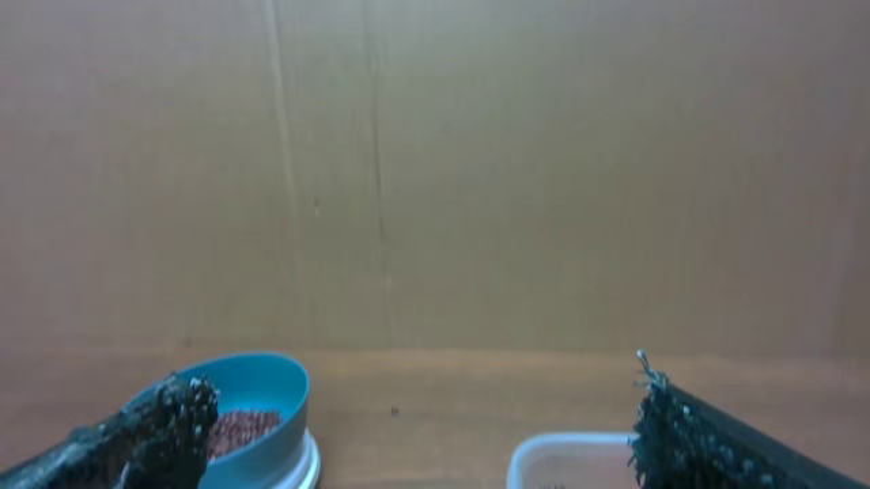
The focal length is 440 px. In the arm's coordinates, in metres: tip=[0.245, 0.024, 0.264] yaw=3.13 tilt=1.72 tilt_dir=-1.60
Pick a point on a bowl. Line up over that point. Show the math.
Bowl: pixel (258, 379)
Where the gripper would land: below the image
Offset right in the image ≈ -0.199 m
Offset up in the image ≈ 0.329 m
Image right, in the arm's axes = (cos(yaw), sin(yaw)) = (cos(3.13), sin(3.13)) = (-1.000, 0.012)
Image up, in the arm's axes = (-sin(yaw), cos(yaw)) = (-0.012, -1.000)
Move = offset right × image right + offset up × image up = -0.199 × (-1.000, 0.012) + 0.329 × (-0.012, -1.000) = (0.195, -0.331) m
New position = tip + move = (0.245, 0.024) + (0.195, -0.331) = (0.440, -0.307) m
Distance to move = √(0.195² + (-0.331)²) = 0.384 m
Lined up before the move (within 0.02 m)? 0.384 ≥ 0.02, so no
